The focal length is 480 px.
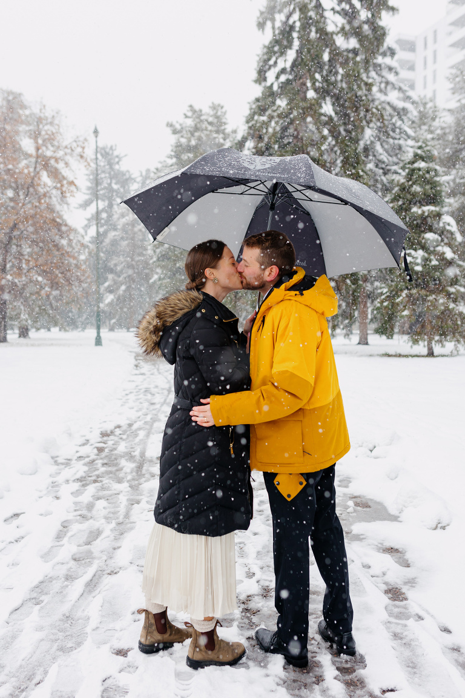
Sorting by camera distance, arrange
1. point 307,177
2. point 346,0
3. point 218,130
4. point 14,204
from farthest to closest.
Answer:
point 218,130 → point 14,204 → point 346,0 → point 307,177

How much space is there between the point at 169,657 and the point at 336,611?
0.92m

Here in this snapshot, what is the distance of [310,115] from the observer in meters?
16.2

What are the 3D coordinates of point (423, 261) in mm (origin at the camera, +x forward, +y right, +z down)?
(18609, 7458, -3416)

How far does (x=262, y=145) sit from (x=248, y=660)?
1719 cm

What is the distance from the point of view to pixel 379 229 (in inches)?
114

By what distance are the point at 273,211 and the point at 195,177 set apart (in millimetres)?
690

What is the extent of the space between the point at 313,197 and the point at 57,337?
3901 cm

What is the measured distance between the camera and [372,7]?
53.5 ft

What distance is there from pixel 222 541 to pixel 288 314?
1208 mm

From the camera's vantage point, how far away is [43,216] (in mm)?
25203

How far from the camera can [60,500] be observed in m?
4.65

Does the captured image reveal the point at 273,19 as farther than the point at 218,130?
No

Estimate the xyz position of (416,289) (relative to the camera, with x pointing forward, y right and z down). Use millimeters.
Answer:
(18906, 7289, -2341)

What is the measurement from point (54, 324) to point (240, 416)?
116 feet

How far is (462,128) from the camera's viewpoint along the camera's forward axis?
29.2 meters

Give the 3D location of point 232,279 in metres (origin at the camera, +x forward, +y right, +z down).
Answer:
(2.57, 0.00, -0.37)

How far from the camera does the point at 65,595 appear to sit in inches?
121

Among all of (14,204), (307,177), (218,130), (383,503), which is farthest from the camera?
(218,130)

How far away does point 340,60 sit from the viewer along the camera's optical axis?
16906 millimetres

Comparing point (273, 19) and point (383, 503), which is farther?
point (273, 19)

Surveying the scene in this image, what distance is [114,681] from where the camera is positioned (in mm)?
2322

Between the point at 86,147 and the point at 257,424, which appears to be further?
the point at 86,147
